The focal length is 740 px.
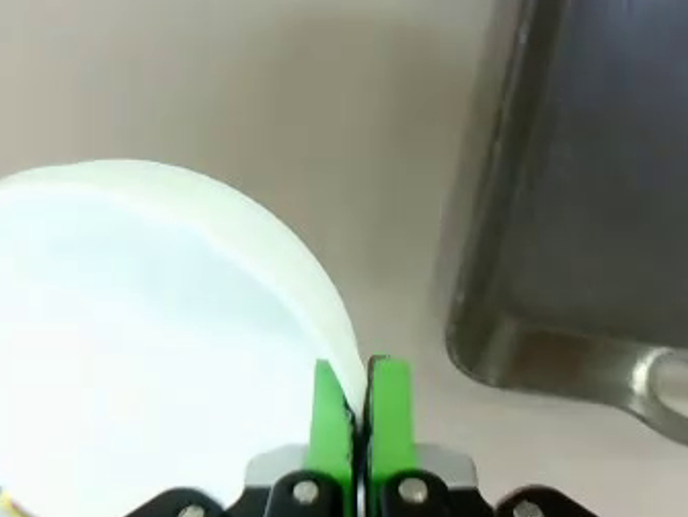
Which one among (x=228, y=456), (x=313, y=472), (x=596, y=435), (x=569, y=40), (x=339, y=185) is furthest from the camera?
(x=596, y=435)

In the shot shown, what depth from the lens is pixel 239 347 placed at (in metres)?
0.174

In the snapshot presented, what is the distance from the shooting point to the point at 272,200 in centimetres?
31.3

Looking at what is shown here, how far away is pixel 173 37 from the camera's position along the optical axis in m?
0.281

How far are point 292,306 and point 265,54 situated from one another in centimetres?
17.2

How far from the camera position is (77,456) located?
182 mm

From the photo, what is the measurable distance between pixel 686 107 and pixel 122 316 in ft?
0.725

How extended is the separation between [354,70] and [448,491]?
199 millimetres

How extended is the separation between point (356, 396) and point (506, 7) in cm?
18.2

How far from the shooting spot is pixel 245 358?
0.175 m

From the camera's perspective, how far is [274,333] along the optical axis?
17.0 cm

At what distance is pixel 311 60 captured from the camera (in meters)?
0.279

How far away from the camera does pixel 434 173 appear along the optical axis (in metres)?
0.298

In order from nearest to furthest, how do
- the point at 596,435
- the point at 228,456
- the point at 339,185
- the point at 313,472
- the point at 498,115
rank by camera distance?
the point at 313,472, the point at 228,456, the point at 498,115, the point at 339,185, the point at 596,435

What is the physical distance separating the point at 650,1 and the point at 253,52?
15.3 cm

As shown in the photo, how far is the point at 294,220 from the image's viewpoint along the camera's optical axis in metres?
0.317

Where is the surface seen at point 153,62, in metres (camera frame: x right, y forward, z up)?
(-0.077, 0.287, 0.078)

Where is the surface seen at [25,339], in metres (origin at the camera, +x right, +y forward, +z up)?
(-0.078, 0.171, -0.021)

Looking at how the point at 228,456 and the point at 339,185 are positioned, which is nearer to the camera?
the point at 228,456

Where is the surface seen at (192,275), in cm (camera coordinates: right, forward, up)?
(-3.4, 16.5, -0.4)

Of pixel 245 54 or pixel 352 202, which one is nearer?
pixel 245 54

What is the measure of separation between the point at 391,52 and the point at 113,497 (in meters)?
0.186

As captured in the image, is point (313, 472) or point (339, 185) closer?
point (313, 472)
